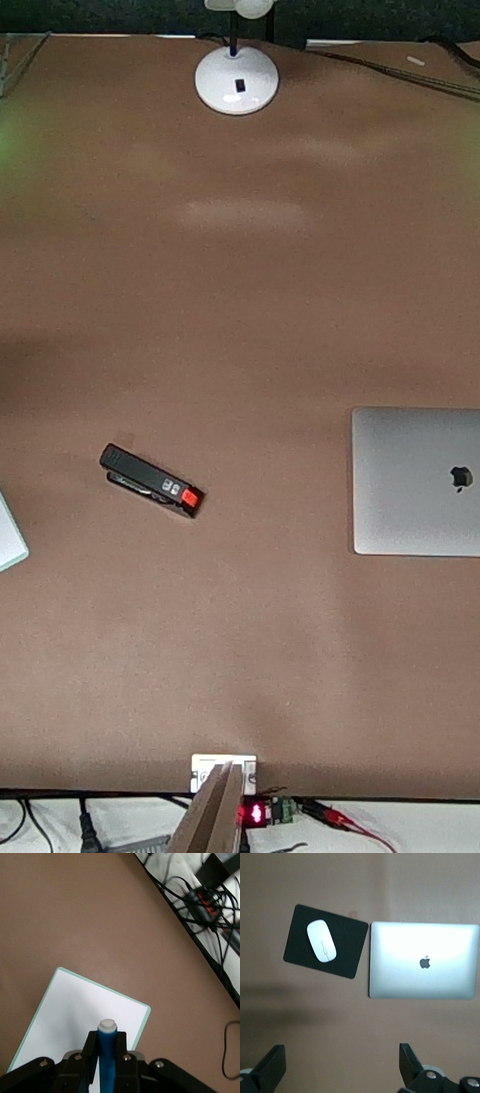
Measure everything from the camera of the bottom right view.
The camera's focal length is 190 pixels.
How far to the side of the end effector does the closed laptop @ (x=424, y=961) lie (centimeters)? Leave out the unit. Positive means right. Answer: 20.2
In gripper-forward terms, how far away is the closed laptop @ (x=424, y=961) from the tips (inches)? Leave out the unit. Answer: 15.0
